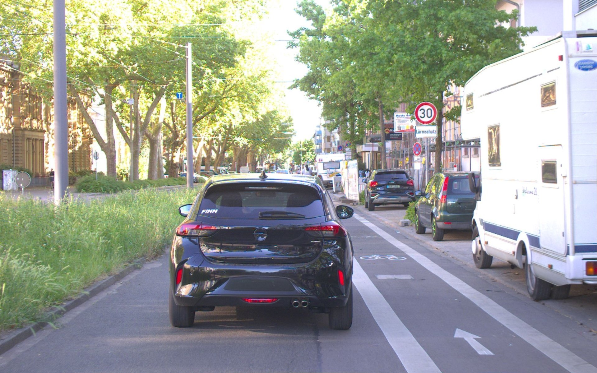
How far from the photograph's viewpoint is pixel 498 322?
11.4 metres

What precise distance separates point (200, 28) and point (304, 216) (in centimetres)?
6697

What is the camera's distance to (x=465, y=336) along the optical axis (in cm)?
1039

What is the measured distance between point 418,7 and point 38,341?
20.7 metres

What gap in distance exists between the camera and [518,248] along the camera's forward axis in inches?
517

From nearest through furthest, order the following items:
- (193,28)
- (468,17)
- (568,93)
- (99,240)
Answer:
(568,93), (99,240), (468,17), (193,28)

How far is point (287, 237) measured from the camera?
9008mm

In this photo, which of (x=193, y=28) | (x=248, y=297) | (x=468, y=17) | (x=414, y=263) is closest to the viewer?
(x=248, y=297)

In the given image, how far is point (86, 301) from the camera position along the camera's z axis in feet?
38.6

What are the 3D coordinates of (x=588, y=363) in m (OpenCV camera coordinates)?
(2.47, 1.52, 9.03)

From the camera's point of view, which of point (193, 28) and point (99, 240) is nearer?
point (99, 240)

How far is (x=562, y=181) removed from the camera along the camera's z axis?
10973 millimetres

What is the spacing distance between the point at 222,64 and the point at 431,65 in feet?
170

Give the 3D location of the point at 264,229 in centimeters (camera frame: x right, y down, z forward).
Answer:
(-27, 40, 914)

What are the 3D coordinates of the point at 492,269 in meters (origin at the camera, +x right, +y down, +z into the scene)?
(2.95, 1.29, 16.01)

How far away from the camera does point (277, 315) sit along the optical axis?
8.96 m

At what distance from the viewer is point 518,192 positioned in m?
12.9

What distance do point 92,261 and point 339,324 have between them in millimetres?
5959

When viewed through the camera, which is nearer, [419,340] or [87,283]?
[419,340]

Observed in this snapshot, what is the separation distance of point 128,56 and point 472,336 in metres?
67.2

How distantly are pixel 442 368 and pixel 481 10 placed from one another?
70.6 feet

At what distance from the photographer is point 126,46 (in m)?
74.2

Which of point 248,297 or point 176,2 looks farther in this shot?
point 176,2
